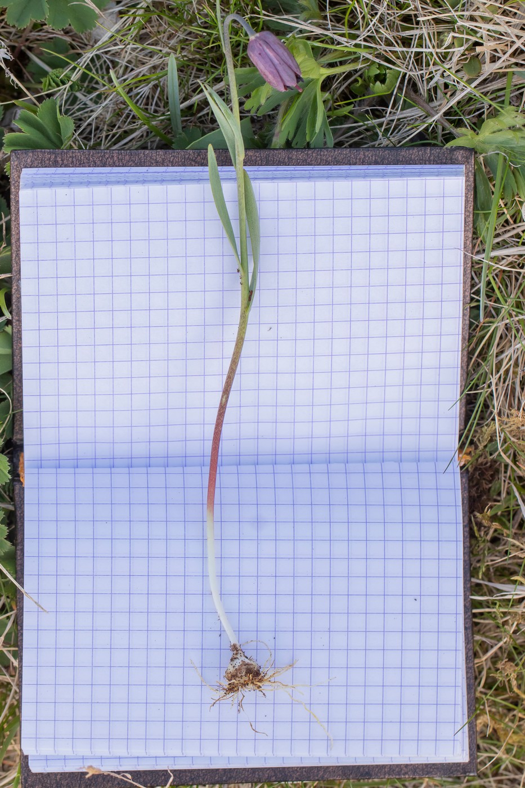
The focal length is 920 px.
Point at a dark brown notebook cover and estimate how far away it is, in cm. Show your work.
Position in the image: (295, 162)
Opposite edges: (224, 153), (276, 777)
Size in the image = √((276 - 224)² + (777 - 153)²) = 626 px
True size ≈ 17.6 cm
Depth = focal length · true size / size in the image = 920 · 17.6 / 626 = 25.9 cm
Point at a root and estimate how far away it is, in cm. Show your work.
Position in the image: (255, 681)
Opposite edges: (193, 666), (332, 738)
Size in the image = √((332 - 193)² + (738 - 666)²) = 157 px
True size ≈ 4.3 cm
Depth = focal length · true size / size in the image = 920 · 4.3 / 157 = 25.2 cm
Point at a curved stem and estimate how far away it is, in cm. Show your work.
Position in the image: (215, 466)
Opposite edges: (229, 639), (243, 301)
Size in the image = √((243 - 229)² + (639 - 301)²) = 338 px
True size ≈ 9.3 cm
Depth = focal length · true size / size in the image = 920 · 9.3 / 338 = 25.3 cm
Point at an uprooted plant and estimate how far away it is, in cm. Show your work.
Position in the image: (250, 220)
Opposite edges: (240, 707), (245, 22)
Size in the image = √((245 - 240)² + (707 - 22)²) = 685 px
True size ≈ 18.1 cm
Depth = focal length · true size / size in the image = 920 · 18.1 / 685 = 24.3 cm
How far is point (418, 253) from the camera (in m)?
0.26
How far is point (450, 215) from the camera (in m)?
0.26
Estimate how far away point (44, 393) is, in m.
0.26
